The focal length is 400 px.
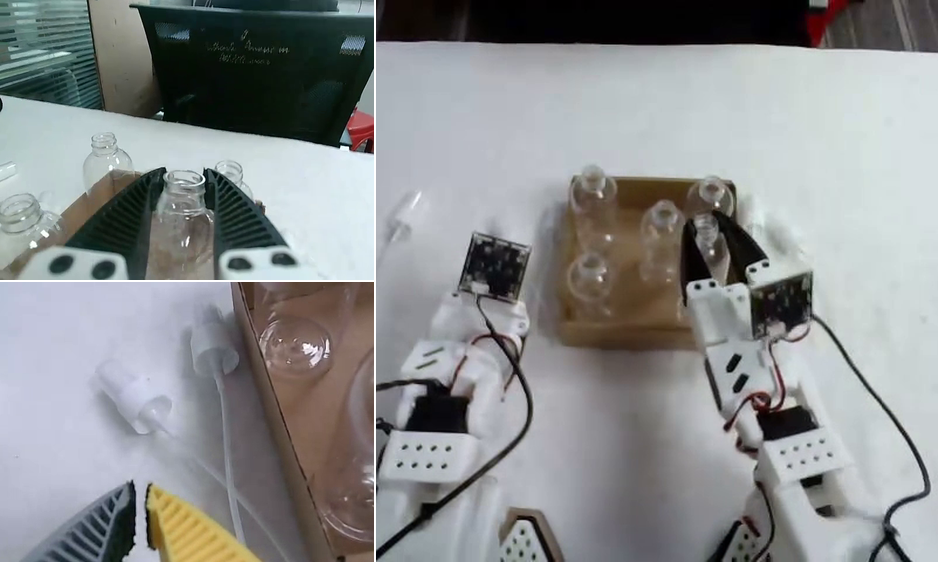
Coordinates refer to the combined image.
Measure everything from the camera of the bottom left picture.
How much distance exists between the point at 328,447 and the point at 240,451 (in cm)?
3.9

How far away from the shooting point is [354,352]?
207mm

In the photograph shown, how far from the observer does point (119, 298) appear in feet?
0.837

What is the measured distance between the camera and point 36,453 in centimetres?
21.1

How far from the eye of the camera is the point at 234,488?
0.185 metres

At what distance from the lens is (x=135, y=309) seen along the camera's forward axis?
0.816 ft

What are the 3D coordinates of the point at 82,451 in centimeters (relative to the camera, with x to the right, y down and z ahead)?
(-5.4, 1.6, 20.7)

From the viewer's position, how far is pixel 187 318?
23.8cm

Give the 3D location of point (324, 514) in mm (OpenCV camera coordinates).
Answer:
(58, 39, 173)

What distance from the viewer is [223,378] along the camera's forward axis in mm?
213

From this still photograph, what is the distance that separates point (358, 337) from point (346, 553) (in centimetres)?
10.8

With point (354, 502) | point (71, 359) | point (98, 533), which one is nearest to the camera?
point (98, 533)

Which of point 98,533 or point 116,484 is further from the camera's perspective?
point 116,484

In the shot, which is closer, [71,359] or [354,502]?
[354,502]

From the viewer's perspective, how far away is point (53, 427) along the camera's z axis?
8.57 inches

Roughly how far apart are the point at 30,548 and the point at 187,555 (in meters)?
0.117

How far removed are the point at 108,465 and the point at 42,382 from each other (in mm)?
72
